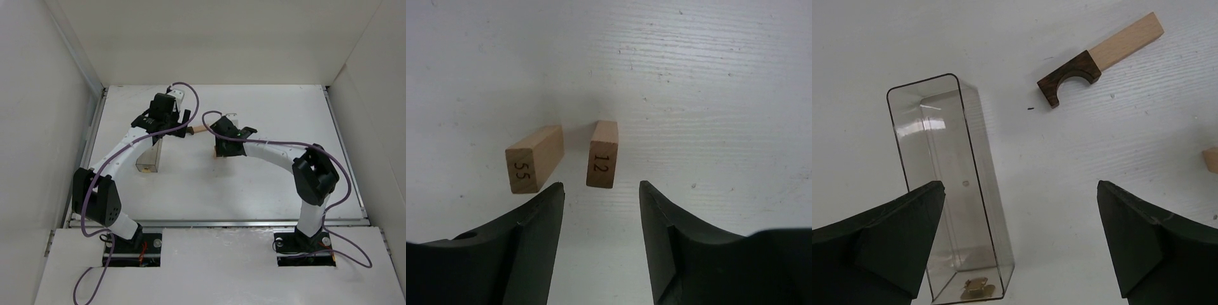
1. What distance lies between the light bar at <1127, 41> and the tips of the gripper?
Looks like 211 millimeters.
